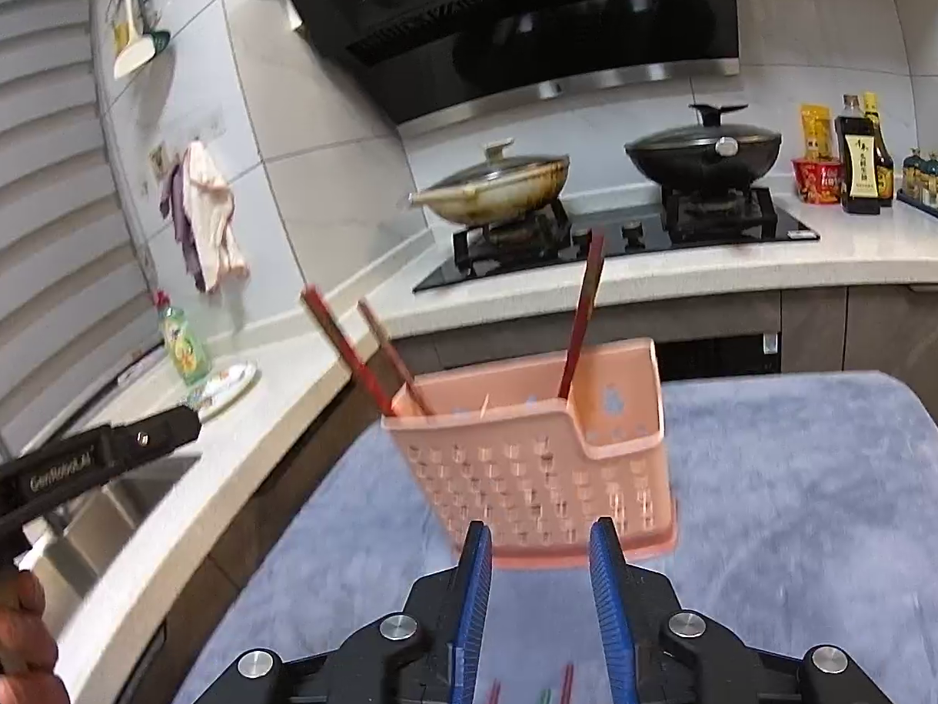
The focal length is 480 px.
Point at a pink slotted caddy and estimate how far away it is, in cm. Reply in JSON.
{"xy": [537, 471], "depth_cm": 30.7}
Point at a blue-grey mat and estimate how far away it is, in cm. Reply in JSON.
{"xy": [805, 485], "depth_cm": 35.0}
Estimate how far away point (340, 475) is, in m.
0.545
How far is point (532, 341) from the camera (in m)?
0.791
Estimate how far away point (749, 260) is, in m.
0.651
